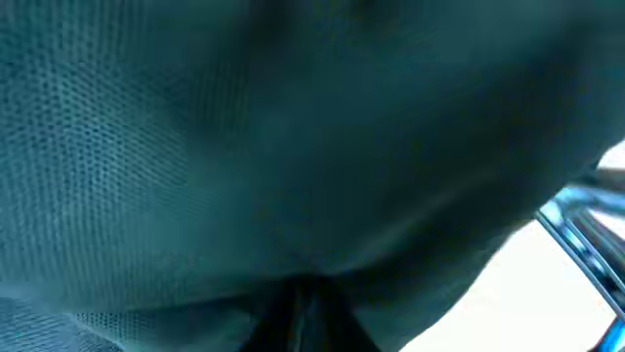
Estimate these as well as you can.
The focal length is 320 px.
<question>Can you tell if the point at column 581, row 126 is closer to the camera than the point at column 295, row 109? Answer yes or no.</question>
<answer>No</answer>
<question>Out of the point at column 197, row 123 and the point at column 357, row 273, which is closer in?</question>
<answer>The point at column 197, row 123 is closest.</answer>
<question>So how far away from us is the point at column 251, row 49 in this picture? Report lengths in m.</question>
<answer>Close to 0.071 meters.</answer>
<question>i need the depth for the point at column 135, row 16
Report lengths in m.</question>
<answer>Around 0.062 meters.</answer>
<question>How far is the point at column 212, row 325 to the point at column 251, row 49? Report lengths in m.</question>
<answer>Approximately 0.078 meters.</answer>
<question>The point at column 212, row 325 closer than 0.04 meters to the lens? Answer yes or no.</question>
<answer>No</answer>
<question>Let me check the distance from the point at column 357, row 273 to the point at column 135, row 16. Report lengths in m.</question>
<answer>It comes to 0.093 meters.</answer>
